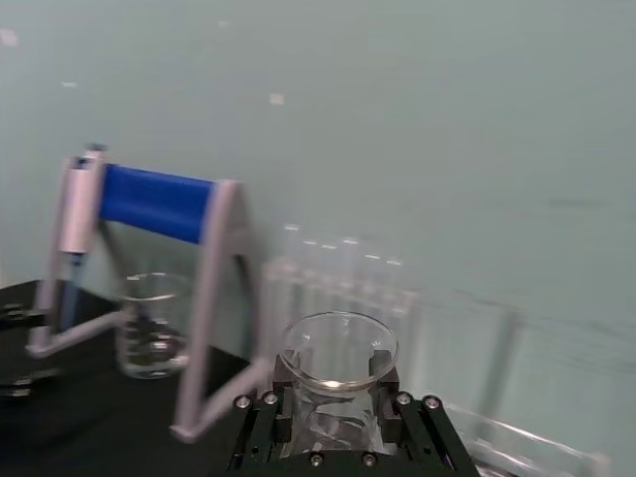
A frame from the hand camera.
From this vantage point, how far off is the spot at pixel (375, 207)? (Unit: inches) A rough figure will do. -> Maybe 17 inches.
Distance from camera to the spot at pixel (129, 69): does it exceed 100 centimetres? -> No
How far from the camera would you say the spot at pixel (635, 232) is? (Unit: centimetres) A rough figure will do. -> It's roughly 32 centimetres from the lens.
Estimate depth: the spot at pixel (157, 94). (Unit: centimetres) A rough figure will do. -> Roughly 56 centimetres.
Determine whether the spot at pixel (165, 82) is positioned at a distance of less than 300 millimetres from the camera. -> No
